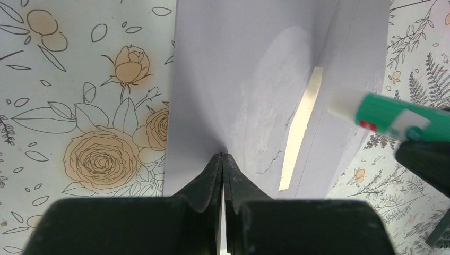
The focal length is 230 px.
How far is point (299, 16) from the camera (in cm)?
13.3
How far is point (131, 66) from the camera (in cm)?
11.5
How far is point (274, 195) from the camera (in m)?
0.183
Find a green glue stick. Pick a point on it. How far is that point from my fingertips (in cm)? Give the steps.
Where the fingertips would meet: pixel (222, 158), depth ≈ 14.9 cm
Green glue stick: pixel (408, 121), depth ≈ 10.3 cm
Ahead = object depth − fingertip depth = 10.3 − 14.9 = -4.6 cm
Right of the fingertips ≈ 8.6 cm
Down from the fingertips ≈ -2.2 cm
Straight-line distance = √(ahead² + right² + down²) = √((-4.6)² + 8.6² + (-2.2)²) = 10.0 cm
